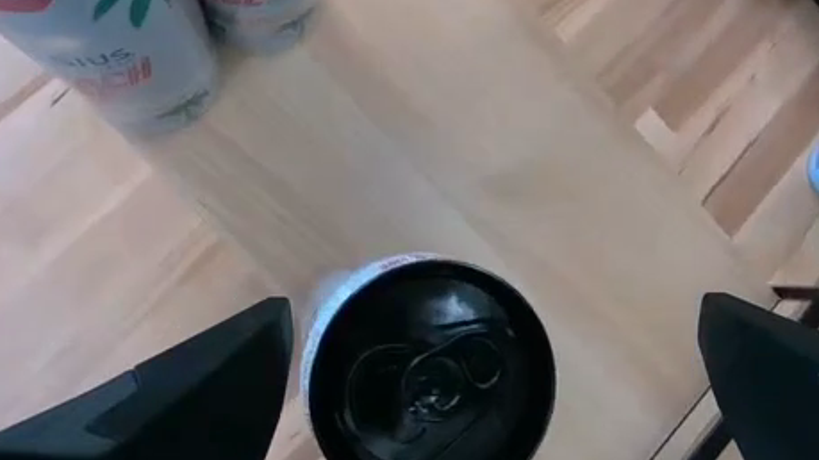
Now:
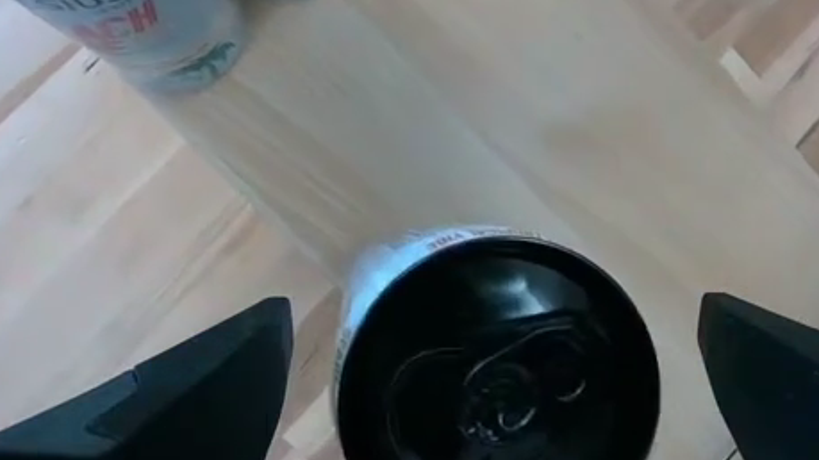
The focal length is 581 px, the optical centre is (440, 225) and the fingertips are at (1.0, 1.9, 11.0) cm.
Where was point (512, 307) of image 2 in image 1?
[444, 315]
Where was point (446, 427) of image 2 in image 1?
[392, 408]
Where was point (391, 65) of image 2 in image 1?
[350, 116]
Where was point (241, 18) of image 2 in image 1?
[218, 71]
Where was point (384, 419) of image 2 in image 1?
[344, 404]
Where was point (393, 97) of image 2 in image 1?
[351, 143]
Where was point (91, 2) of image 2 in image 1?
[101, 60]
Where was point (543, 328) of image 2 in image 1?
[467, 331]
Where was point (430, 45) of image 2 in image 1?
[385, 100]
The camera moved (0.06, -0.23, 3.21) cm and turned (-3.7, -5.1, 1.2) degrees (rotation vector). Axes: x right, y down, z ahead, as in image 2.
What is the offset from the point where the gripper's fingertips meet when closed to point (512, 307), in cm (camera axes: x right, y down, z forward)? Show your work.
Same point in image 1: (444, 315)
Lens distortion: small
Corrected for the turn = (444, 315) rotated by (3.7, 5.1, -1.2) degrees = (497, 277)
Shift in y = 277 - 307 = -30 px
Pixels from centre = 277 - 225 = 52 px
Depth = (focal length × move down - pixels from centre × move ahead) / shift = (581 × (-0.23) - 52 × 3.21) / (-30) = (-133.63 - 166.92) / (-30) = -300.55 / (-30) = 10.0 cm
Right of the camera = (x - centre x) × depth / focal length = (512 - 440) × 10.0 / 581 = 1.2 cm
Down from the camera = (y - centre y) × depth / focal length = (307 - 225) × 10.0 / 581 = 1.4 cm
Offset = (right, down, depth) - fingertips = (1.2, 1.4, 10.0) - (1.0, 1.9, 11.0) = (0.2, -0.5, -1.0) cm
Between the fingers? yes
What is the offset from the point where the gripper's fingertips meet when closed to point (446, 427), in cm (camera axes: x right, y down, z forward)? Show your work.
Same point in image 1: (392, 408)
Lens distortion: small
Corrected for the turn = (392, 408) rotated by (3.7, 5.1, -1.2) degrees = (448, 367)
Shift in y = 367 - 427 = -60 px
Pixels from centre = 367 - 225 = 142 px
Depth = (focal length × move down - pixels from centre × move ahead) / shift = (581 × (-0.23) - 142 × 3.21) / (-60) = (-133.63 - 455.82) / (-60) = -589.45 / (-60) = 9.8 cm
Right of the camera = (x - centre x) × depth / focal length = (446 - 440) × 9.8 / 581 = 0.1 cm
Down from the camera = (y - centre y) × depth / focal length = (427 - 225) × 9.8 / 581 = 3.4 cm
Offset = (right, down, depth) - fingertips = (0.1, 3.4, 9.8) - (1.0, 1.9, 11.0) = (-0.9, 1.5, -1.2) cm
Between the fingers? maybe
